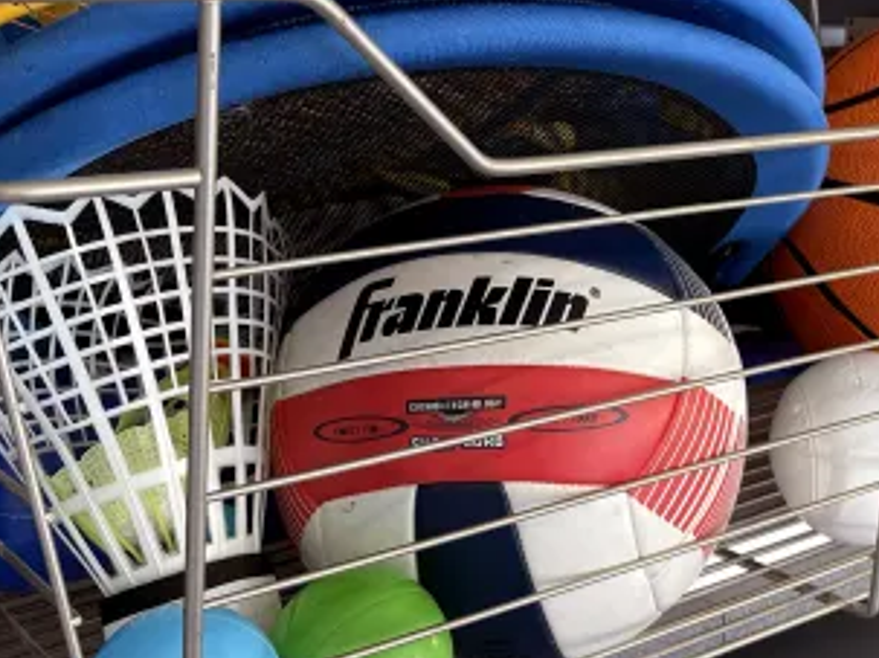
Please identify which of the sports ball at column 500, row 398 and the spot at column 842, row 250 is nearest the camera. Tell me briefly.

the sports ball at column 500, row 398

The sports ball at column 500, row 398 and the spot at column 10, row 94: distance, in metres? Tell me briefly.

Just about 0.247 m.

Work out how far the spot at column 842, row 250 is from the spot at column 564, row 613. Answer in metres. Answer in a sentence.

My estimate is 0.295 m.

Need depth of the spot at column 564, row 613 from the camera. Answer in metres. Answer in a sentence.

Its depth is about 0.915 m.

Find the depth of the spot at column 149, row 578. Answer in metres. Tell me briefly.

Approximately 0.879 m.

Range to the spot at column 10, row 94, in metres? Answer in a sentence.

The depth is 0.794 m.

